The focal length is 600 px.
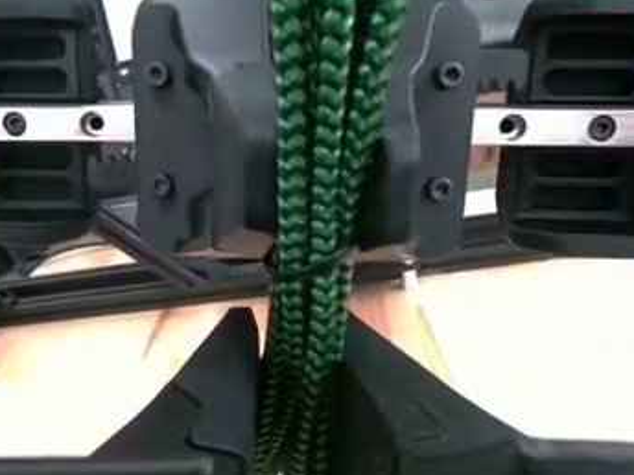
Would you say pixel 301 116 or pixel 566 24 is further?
pixel 566 24

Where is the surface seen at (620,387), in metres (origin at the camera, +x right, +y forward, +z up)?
(0.177, 0.384, -0.089)

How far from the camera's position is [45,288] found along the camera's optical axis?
0.572 meters

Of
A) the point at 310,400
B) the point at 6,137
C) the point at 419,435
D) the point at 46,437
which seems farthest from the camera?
the point at 46,437

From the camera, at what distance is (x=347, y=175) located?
81 millimetres

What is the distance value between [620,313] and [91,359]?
40.1 centimetres

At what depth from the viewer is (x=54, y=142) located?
13.3 cm

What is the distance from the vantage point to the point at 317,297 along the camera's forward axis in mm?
83

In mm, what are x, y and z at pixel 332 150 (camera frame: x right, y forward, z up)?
(2, 77, 11)

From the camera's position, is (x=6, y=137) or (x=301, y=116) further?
(x=6, y=137)

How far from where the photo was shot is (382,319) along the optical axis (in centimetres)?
48.2

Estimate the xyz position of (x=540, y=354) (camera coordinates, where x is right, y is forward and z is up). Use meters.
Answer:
(0.146, 0.421, -0.077)

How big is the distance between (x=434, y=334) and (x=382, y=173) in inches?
15.34

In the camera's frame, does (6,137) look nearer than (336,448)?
No

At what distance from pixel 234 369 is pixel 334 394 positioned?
1.5 cm

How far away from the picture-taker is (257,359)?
0.081 metres

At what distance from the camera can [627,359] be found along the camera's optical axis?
407 millimetres

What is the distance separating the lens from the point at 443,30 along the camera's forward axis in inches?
4.59

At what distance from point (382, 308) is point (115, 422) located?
0.741 ft

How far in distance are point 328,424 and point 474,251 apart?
47.8 centimetres

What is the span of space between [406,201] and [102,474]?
0.059 metres

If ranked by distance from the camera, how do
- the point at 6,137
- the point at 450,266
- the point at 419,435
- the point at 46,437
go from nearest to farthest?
the point at 419,435, the point at 6,137, the point at 46,437, the point at 450,266

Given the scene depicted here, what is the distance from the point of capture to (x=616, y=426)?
1.167 ft
